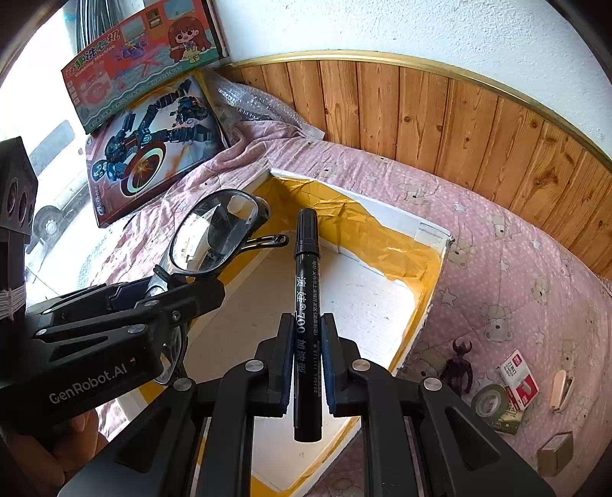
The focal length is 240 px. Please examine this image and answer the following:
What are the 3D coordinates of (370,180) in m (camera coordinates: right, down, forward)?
(0.122, -0.149, 0.417)

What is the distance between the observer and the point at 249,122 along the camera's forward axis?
53.9cm

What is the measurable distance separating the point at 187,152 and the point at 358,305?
0.53 metres

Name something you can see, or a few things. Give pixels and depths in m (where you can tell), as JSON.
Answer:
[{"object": "pink bear-print quilt", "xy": [516, 267]}, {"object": "dark figurine", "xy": [459, 367], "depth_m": 0.205}, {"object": "red-white packet", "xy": [518, 378]}, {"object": "glasses", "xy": [214, 233]}, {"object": "tape roll", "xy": [489, 401]}, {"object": "black marker", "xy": [306, 283], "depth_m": 0.125}]

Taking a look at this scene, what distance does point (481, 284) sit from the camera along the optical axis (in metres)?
0.27

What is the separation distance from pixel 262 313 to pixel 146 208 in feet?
1.40

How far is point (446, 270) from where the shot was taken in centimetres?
29.1

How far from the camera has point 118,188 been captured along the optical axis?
459mm

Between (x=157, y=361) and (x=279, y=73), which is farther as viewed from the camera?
(x=279, y=73)

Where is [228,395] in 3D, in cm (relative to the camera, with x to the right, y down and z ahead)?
(-2.4, 4.3, 6.2)

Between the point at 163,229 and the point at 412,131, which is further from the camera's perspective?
the point at 163,229

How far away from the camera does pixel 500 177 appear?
0.31 metres

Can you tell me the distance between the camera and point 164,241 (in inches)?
16.12

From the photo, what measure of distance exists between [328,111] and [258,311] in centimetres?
45.9

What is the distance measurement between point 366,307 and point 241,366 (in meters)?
0.23

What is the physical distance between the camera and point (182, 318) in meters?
0.10

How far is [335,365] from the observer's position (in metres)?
0.08

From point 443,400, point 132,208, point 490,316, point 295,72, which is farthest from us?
point 132,208
